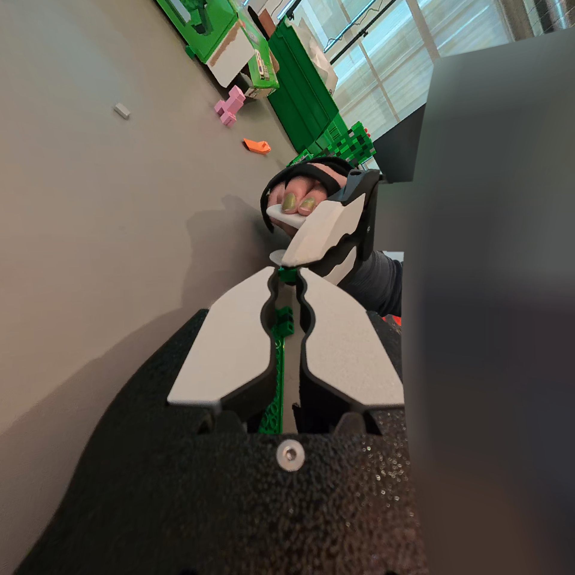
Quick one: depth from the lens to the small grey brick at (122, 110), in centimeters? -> 16.9 cm
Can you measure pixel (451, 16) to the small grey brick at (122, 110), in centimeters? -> 468.2 cm
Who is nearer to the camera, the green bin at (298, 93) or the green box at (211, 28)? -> the green box
